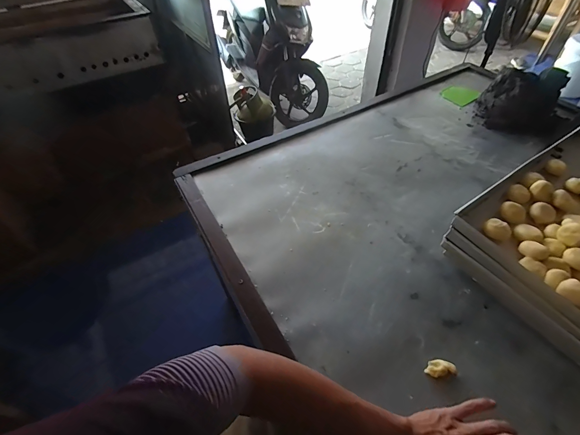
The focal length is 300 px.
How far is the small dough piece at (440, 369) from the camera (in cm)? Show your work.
Edge pixels: (423, 371), (455, 365)
True span ≈ 5.1 cm
Span in pixels = √((455 − 423)² + (371 − 365)²) = 33 px
Depth = focal length × true span ÷ span in pixels = 300 × 5.1 ÷ 33 = 46.4 cm
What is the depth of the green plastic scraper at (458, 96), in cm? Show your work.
Edge pixels: (440, 92), (475, 100)
True span ≈ 12.5 cm
Span in pixels = √((475 − 440)² + (100 − 92)²) = 36 px
Depth = focal length × true span ÷ span in pixels = 300 × 12.5 ÷ 36 = 104.2 cm
